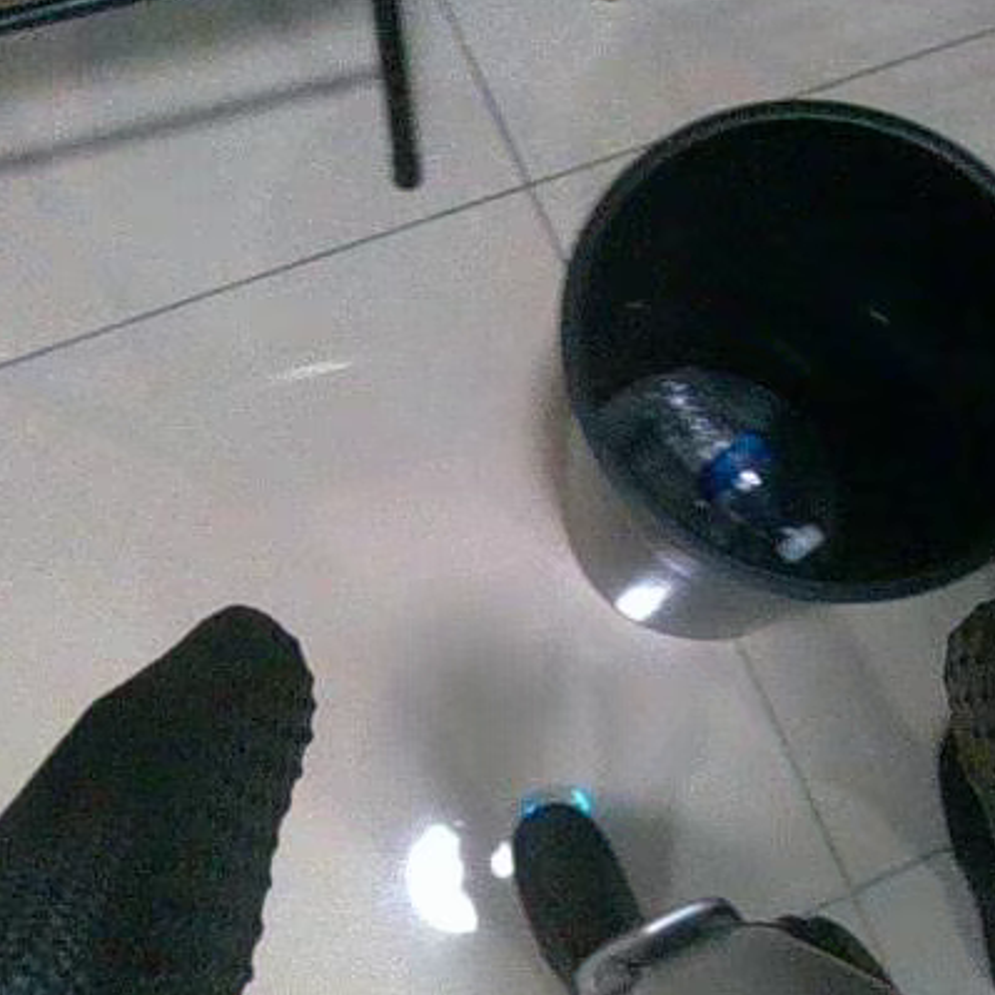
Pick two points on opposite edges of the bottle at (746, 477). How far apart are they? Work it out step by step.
Physical size ≈ 16.4 cm
Opposite edges: (646, 376), (818, 549)
Apparent size = sqrt((818 - 646)^2 + (549 - 376)^2) = 244 px
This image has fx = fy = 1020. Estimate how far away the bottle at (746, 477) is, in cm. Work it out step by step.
Depth = focal length * physical size / apparent size = 1020 * 16.4 / 244 = 68.6 cm
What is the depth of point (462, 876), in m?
0.64
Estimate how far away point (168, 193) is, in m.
0.72
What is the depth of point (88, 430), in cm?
69.0
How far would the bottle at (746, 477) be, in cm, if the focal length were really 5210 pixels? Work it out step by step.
Depth = focal length * physical size / apparent size = 5210 * 16.4 / 244 = 350.2 cm
